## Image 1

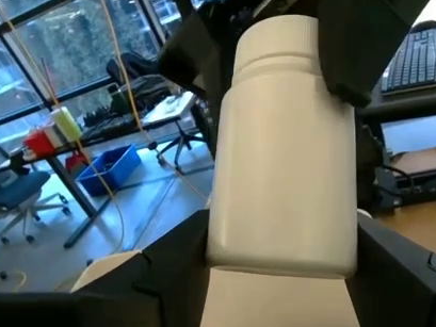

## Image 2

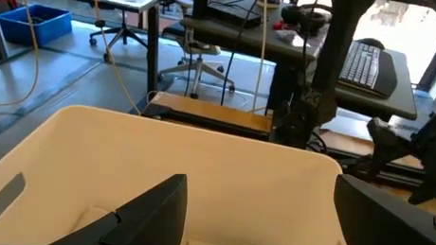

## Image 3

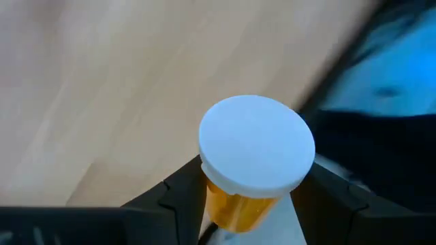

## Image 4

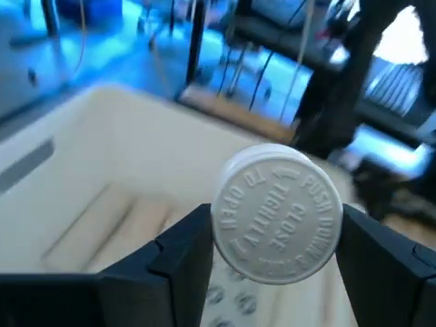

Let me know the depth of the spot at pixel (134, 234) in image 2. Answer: It's 65 millimeters away.
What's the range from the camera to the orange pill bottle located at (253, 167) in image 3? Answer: Looks like 89 millimeters.
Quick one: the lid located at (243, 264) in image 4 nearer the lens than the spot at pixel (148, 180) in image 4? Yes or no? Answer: yes
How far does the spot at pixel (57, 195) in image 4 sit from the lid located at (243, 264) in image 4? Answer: Approximately 400 millimeters.
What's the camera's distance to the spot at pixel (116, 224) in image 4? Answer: It's 482 millimeters away.
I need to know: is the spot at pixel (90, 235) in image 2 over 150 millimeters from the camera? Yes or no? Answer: no
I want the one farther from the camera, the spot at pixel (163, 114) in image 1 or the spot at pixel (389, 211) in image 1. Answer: I think the spot at pixel (163, 114) in image 1.
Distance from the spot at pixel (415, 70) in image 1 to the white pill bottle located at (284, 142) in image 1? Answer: 966 millimeters or so.
